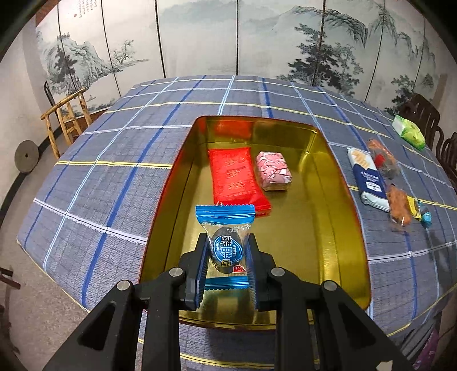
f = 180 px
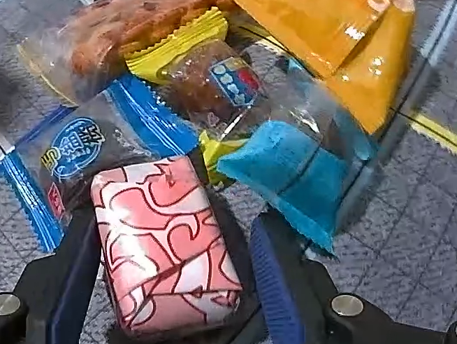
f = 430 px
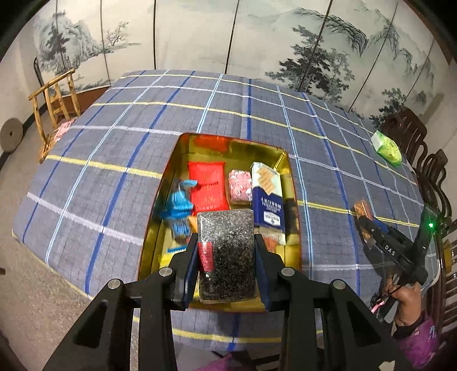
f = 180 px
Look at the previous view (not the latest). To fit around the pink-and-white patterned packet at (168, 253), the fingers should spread 3.2 centimeters.
